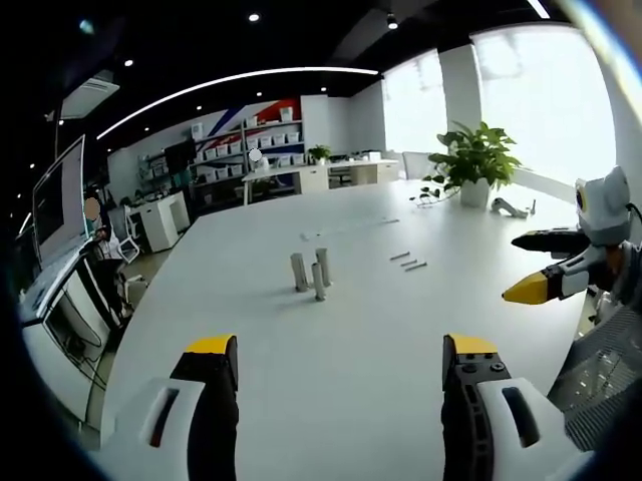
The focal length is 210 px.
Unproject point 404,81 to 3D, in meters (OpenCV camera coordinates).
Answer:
(1.304, -3.068, 2.930)

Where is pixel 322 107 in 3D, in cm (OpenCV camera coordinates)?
(-32.5, -362.3, 472.1)

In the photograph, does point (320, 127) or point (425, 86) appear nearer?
point (425, 86)

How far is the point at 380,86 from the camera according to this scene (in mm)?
3583

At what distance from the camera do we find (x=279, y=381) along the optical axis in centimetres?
19.9

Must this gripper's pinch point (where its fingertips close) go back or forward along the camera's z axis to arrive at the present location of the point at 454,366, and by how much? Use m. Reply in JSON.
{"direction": "back", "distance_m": 0.045}

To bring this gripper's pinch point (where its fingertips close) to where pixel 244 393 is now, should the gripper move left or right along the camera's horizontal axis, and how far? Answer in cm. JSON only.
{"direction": "left", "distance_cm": 10.5}

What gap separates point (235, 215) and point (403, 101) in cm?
388.2

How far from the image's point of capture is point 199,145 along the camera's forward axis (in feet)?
13.63

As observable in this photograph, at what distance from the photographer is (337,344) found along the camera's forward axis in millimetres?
249

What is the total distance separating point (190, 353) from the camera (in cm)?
7.6

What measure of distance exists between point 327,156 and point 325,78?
2.79m

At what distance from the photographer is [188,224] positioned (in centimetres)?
316.4

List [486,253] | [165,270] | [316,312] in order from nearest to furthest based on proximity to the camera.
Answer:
[316,312] < [486,253] < [165,270]

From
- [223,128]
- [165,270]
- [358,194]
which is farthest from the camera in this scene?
[223,128]

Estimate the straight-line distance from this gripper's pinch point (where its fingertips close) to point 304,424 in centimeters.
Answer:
12.5

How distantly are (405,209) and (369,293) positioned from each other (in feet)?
1.60

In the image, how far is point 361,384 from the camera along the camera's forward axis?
0.630 feet

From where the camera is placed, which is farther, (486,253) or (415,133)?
(415,133)

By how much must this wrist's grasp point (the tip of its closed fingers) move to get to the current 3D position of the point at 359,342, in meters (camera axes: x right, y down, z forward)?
(0.028, 0.064, 0.133)

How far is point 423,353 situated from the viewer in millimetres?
217

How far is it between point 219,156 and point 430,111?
4.71 meters

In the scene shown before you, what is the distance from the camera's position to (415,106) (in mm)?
2936

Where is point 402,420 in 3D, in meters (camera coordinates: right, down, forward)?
(0.065, 0.169, 0.145)

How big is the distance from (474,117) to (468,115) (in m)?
0.10

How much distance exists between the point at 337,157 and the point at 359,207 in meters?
3.25

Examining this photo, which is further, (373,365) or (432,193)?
(432,193)
